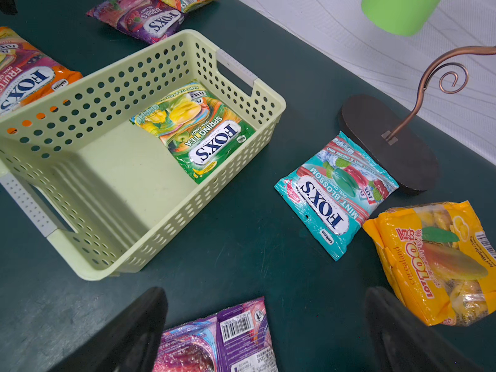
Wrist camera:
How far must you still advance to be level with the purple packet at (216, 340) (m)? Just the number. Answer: 0.069
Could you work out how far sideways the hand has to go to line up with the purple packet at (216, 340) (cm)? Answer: left by 5.3
